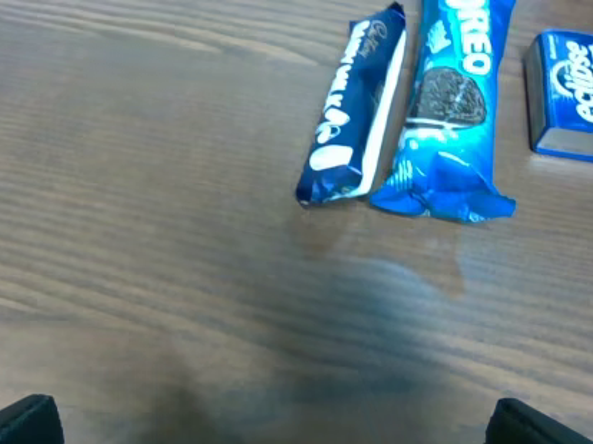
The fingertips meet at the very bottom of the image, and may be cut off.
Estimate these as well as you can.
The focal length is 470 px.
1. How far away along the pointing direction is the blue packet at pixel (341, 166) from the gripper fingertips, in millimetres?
About 134 millimetres, forward only.
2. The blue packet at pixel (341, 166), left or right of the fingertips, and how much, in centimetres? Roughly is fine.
Roughly 3 centimetres to the right for the blue packet at pixel (341, 166).
